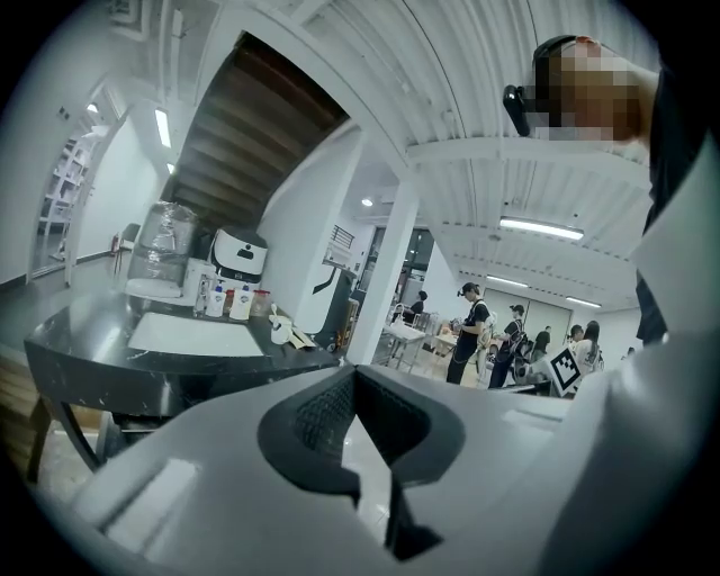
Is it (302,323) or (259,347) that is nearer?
(259,347)

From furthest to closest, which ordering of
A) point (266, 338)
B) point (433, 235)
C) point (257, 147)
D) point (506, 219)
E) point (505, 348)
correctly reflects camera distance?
point (433, 235) → point (505, 348) → point (506, 219) → point (257, 147) → point (266, 338)

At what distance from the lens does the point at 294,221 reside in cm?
169.1

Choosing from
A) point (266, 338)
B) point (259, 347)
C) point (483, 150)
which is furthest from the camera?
point (483, 150)

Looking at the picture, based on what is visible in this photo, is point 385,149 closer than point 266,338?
No

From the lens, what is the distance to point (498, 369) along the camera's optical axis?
232.9cm

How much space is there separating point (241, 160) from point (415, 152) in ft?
6.663

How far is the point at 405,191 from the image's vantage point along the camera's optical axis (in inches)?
77.96

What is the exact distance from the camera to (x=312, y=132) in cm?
142.1

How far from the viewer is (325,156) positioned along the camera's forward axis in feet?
5.473

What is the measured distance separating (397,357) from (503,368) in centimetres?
195.1

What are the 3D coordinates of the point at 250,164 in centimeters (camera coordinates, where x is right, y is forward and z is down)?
(-130.1, 159.1, -146.0)

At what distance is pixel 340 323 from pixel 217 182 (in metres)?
2.497

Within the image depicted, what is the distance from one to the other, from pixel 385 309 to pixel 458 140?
2.049m

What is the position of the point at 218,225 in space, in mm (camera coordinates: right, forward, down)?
(-2065, 2028, -890)

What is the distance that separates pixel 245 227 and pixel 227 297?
1742 mm

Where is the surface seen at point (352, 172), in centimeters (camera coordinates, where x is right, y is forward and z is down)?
(-5.1, 141.6, -105.5)

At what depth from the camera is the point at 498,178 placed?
1.391 meters

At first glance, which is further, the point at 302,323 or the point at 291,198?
the point at 291,198

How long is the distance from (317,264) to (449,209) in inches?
102.37

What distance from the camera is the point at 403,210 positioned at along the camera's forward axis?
194.7 centimetres

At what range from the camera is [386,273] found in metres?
1.909

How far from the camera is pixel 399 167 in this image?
1739 mm
